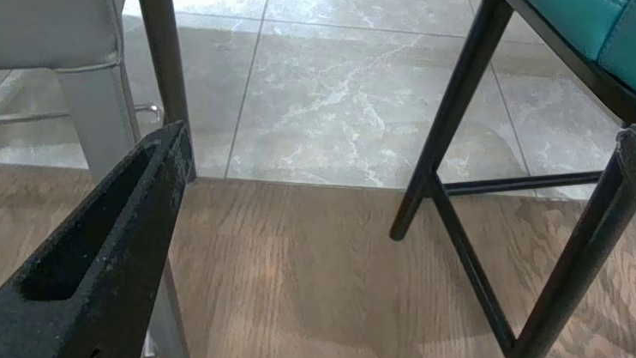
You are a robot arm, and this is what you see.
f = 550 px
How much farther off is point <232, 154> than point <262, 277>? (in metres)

About 0.191 m

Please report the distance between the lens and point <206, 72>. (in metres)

About 1.257 m

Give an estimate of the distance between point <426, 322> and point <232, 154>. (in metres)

About 0.484 m

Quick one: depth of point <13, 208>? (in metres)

About 0.960 m

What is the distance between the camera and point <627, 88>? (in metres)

About 0.372 m

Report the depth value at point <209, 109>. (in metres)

About 1.170 m

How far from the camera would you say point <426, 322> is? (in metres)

About 0.838 m

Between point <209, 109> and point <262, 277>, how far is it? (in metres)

About 0.435 m

